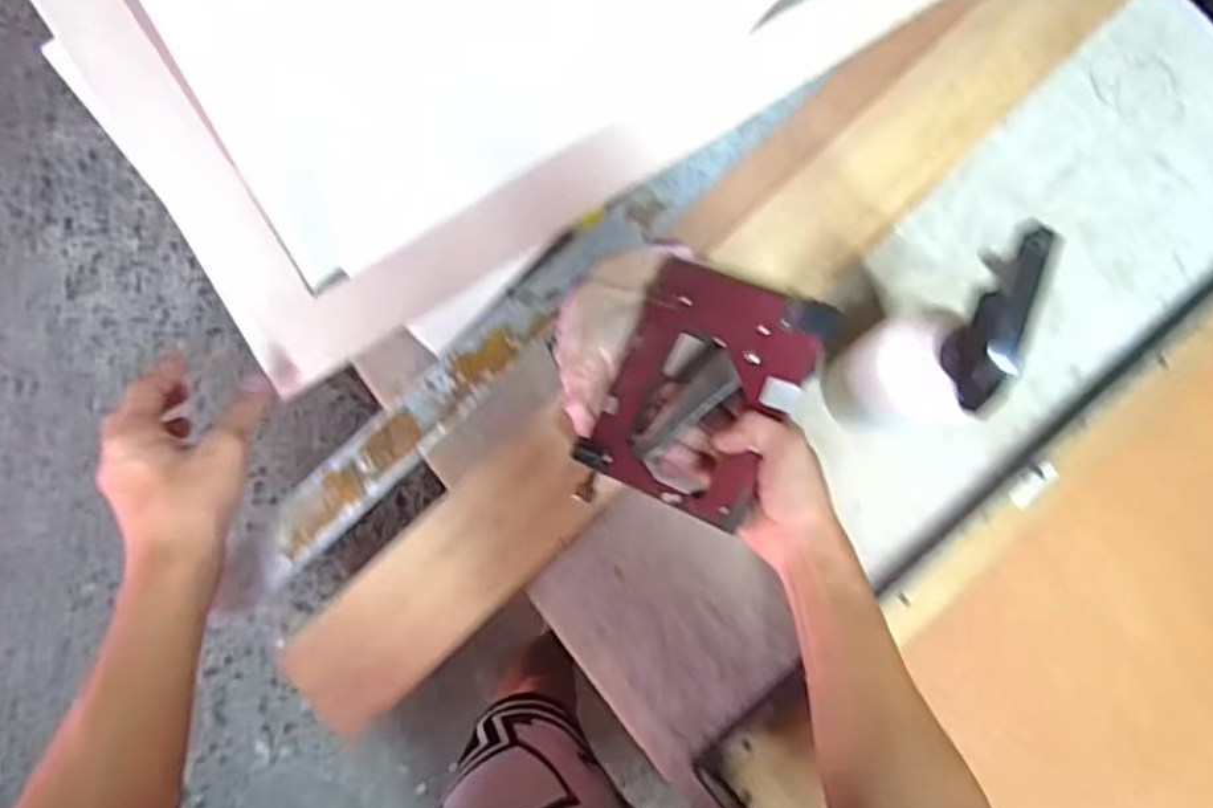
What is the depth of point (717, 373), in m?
0.515
